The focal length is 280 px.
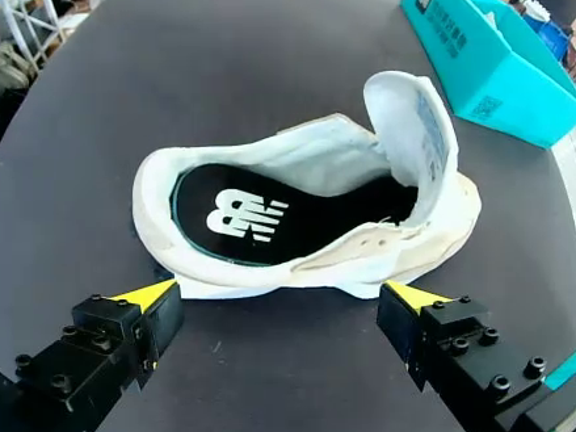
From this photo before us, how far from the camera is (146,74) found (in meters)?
0.278

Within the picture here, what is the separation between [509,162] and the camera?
1.072ft

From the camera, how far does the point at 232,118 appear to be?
27.2cm

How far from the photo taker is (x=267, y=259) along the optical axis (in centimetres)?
16.1

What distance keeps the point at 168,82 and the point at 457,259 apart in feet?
1.263

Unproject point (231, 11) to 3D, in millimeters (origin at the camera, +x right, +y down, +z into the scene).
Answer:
(-91, -326, 348)

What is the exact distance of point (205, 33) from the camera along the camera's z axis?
12.54 inches

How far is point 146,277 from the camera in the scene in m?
0.206

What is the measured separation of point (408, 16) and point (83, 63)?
611 mm

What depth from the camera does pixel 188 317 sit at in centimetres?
20.2

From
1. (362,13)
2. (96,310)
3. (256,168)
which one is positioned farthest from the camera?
(362,13)

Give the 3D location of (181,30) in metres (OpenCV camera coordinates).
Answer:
(-0.157, -0.267, 0.316)

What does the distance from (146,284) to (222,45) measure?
308mm

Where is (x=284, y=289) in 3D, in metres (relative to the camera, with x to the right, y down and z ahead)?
(-0.003, 0.061, 0.222)

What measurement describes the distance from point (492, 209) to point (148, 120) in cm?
42.7

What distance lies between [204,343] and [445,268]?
23.7 cm

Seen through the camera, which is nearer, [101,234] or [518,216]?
[101,234]

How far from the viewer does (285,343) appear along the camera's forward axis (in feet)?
0.679

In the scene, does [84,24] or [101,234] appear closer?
[101,234]

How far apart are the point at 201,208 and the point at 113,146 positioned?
17.6 cm

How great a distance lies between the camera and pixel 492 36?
0.226 metres

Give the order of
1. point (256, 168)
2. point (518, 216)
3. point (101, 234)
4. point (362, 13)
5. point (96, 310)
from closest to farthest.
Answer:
point (96, 310) < point (256, 168) < point (101, 234) < point (518, 216) < point (362, 13)

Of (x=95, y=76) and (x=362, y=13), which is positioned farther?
(x=362, y=13)
